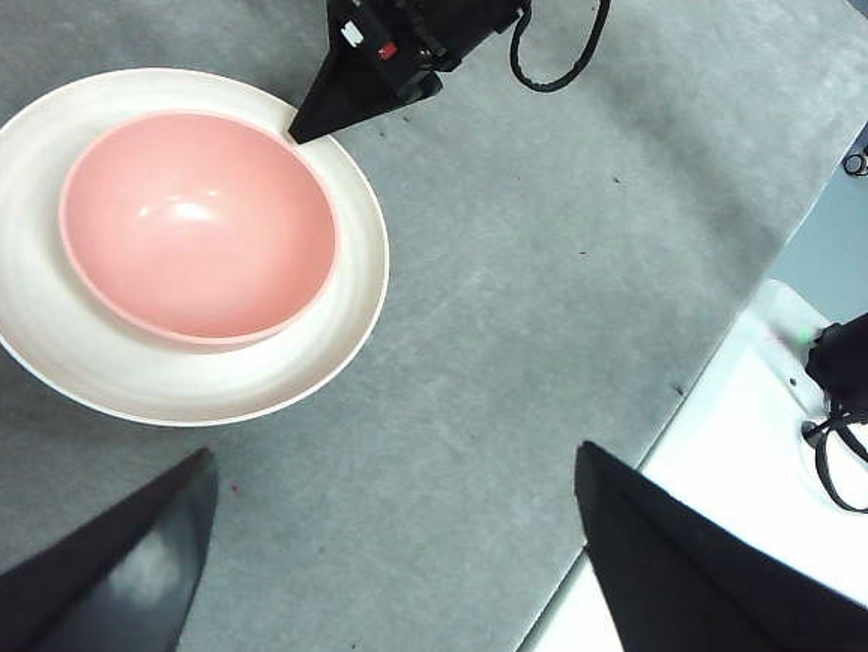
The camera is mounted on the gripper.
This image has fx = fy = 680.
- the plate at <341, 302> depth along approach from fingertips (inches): 8.8
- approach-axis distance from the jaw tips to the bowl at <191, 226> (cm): 24.9
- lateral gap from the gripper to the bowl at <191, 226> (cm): 11.1 left
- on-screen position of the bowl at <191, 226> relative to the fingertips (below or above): above
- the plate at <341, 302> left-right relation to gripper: left
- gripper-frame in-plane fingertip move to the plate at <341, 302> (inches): 1.2 left, 2.1 down
